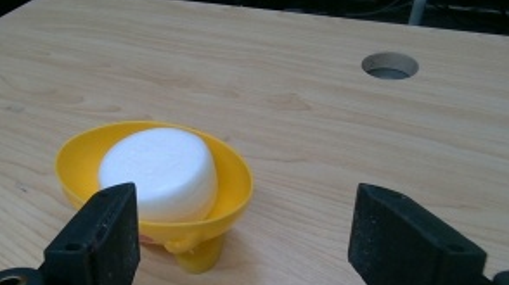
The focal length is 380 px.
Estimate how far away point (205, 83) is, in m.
0.370
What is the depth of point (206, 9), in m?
0.483
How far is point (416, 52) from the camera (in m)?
0.361
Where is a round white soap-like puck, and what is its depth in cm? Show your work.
Pixel: (160, 158)
Edges: (99, 175), (215, 175)
Size in the image = 215 - 99 = 116 px
Actual size ≈ 6.3 cm
Distance = focal length * actual size / size in the image = 380 * 6.3 / 116 = 20.6 cm
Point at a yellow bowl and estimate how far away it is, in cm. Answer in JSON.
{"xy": [193, 239], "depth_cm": 19.4}
